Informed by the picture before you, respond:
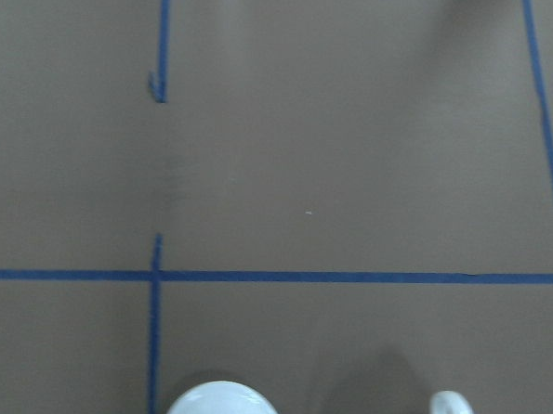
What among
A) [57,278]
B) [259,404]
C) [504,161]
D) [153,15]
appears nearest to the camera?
[259,404]

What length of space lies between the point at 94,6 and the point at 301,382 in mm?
449

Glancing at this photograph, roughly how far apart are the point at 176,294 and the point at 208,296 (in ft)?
0.10

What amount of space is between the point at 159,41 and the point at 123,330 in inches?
11.89

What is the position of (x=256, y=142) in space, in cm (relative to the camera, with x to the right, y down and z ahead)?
(-2.0, -6.6, 44.2)

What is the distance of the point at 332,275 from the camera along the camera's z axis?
413 millimetres

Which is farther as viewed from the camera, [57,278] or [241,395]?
[57,278]

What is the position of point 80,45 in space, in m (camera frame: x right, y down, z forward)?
(-0.211, -0.175, 0.464)

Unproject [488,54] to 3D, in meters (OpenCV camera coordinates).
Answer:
(0.228, -0.164, 0.464)

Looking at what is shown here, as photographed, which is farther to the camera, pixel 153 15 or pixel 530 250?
pixel 153 15

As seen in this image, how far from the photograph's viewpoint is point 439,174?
17.11 inches

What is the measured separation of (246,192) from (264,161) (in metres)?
0.04

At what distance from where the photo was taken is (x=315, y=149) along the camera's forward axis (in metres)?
0.44

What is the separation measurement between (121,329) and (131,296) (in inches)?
1.24

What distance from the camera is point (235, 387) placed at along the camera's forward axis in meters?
0.39

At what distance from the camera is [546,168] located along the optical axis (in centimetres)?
43.7

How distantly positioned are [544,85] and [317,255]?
30.3cm

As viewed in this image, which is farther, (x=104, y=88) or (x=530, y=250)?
(x=104, y=88)

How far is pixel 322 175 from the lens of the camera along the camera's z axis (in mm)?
434

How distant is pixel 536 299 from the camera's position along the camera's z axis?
409mm

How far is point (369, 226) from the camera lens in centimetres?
42.3

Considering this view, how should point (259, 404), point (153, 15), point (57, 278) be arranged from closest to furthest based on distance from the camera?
1. point (259, 404)
2. point (57, 278)
3. point (153, 15)

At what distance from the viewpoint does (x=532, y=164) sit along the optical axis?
0.44 meters
